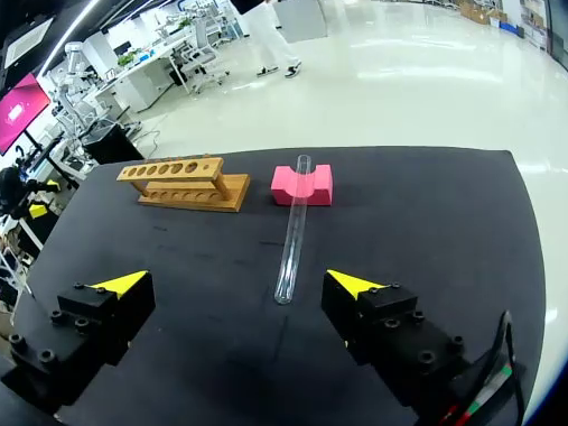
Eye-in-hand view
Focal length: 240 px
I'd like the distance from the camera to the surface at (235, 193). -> 365 mm or so.
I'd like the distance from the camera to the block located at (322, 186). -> 297 mm or so.
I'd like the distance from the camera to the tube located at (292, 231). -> 313 mm or so.
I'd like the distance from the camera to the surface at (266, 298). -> 272 mm or so.
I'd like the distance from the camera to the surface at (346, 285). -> 94 mm or so.
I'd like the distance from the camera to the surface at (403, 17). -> 2805 mm or so.
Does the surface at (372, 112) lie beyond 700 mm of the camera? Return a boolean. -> True
